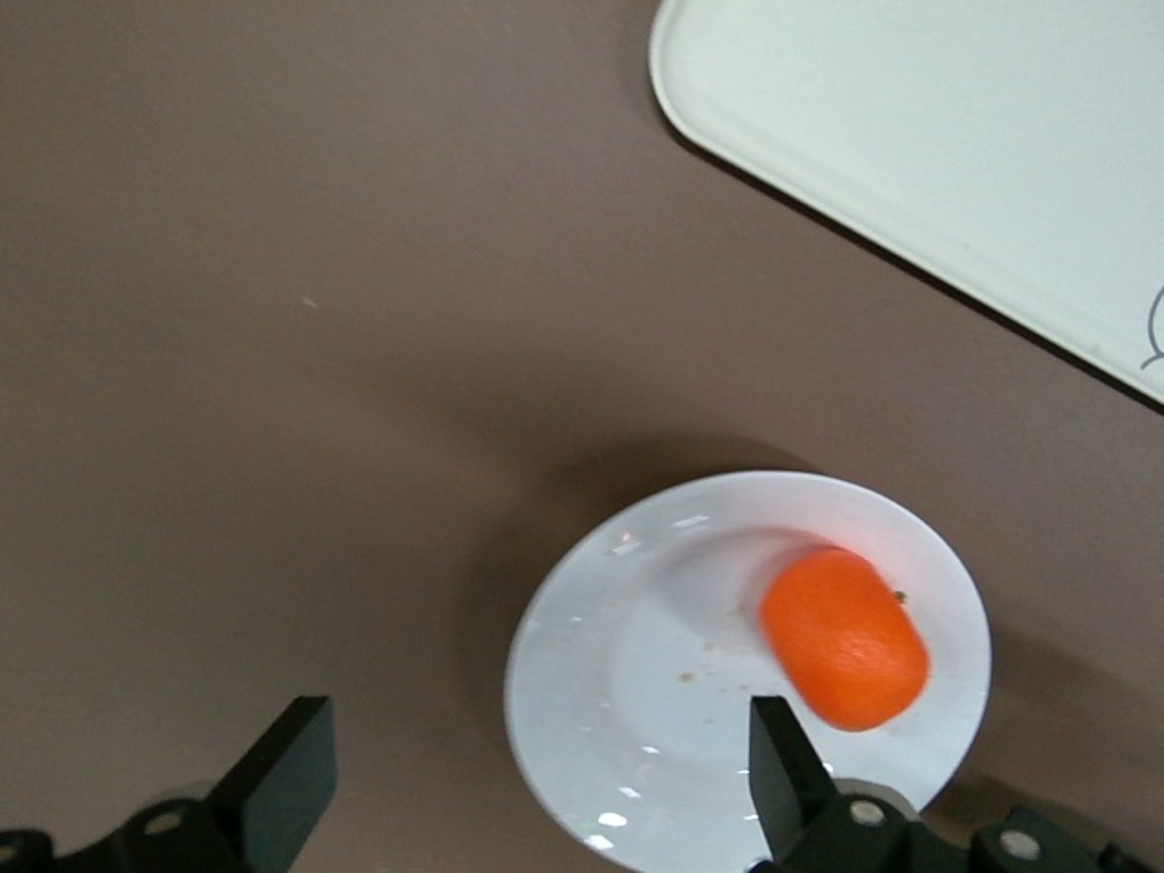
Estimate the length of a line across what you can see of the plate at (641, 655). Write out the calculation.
True span ≈ 22.3 cm
Opposite edges: (511, 746), (974, 586)
Span in pixels = √((974 − 511)² + (746 − 586)²) = 490 px
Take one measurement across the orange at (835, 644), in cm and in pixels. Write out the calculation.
True span ≈ 5.5 cm
Opposite edges: (786, 674), (900, 606)
Span in pixels = √((900 − 786)² + (674 − 606)²) = 133 px
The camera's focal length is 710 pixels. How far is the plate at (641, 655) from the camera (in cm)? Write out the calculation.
Distance = focal length × true span ÷ span in pixels = 710 × 22.3 ÷ 490 = 32.3 cm
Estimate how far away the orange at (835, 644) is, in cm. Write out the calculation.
Distance = focal length × true span ÷ span in pixels = 710 × 5.5 ÷ 133 = 29.4 cm
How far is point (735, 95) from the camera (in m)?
0.278
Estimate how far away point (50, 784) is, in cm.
36.2
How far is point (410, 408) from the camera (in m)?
0.313
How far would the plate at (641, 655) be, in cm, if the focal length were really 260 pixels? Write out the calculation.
Distance = focal length × true span ÷ span in pixels = 260 × 22.3 ÷ 490 = 11.8 cm
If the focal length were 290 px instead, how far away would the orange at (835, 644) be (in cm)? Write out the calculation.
Distance = focal length × true span ÷ span in pixels = 290 × 5.5 ÷ 133 = 12.0 cm
